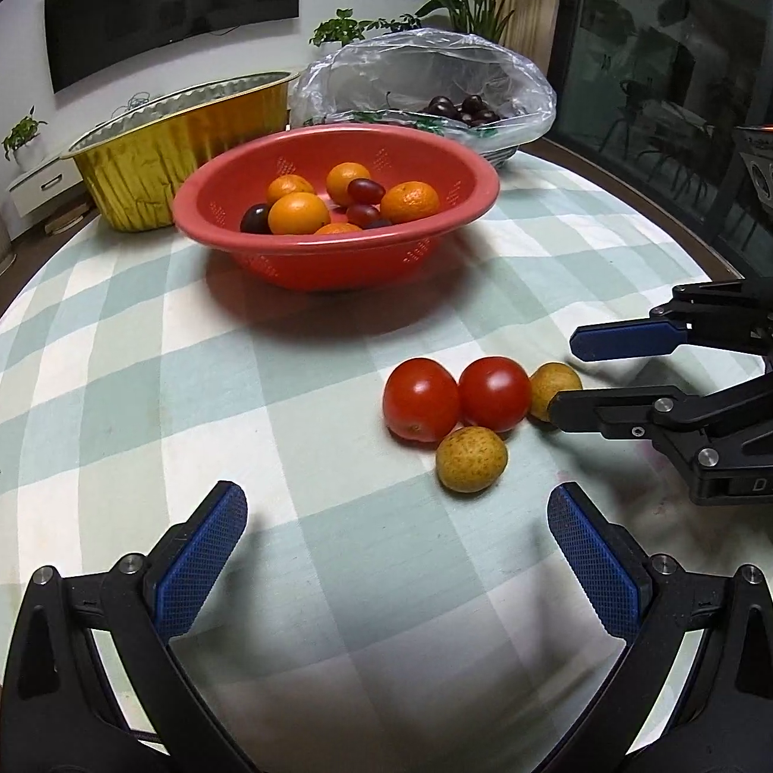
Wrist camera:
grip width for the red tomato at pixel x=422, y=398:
29 mm.
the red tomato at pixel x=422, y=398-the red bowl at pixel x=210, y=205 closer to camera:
The red tomato.
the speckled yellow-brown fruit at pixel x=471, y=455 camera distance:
122 mm.
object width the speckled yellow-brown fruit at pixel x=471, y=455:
26 mm.
